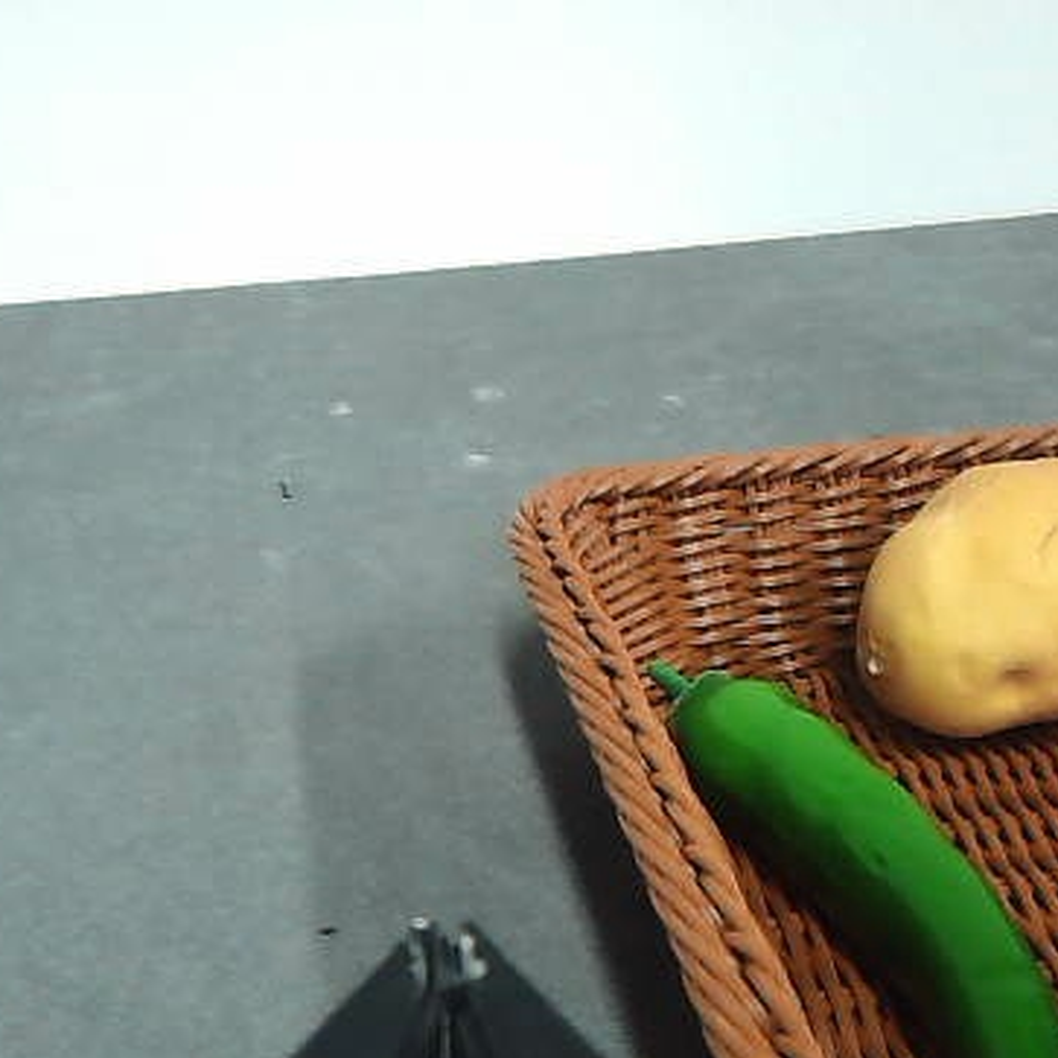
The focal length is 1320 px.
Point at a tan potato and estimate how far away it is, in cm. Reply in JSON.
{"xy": [1036, 590], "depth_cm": 29.9}
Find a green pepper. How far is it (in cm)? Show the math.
Pixel: (820, 814)
Edges: (849, 949), (973, 866)
Apparent size = sqrt((973 - 849)^2 + (949 - 866)^2) = 149 px
True size ≈ 3.0 cm
Depth = focal length * true size / apparent size = 1320 * 3.0 / 149 = 26.6 cm
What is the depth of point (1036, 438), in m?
0.366
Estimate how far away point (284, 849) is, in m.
0.330
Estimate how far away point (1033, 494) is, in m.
0.316
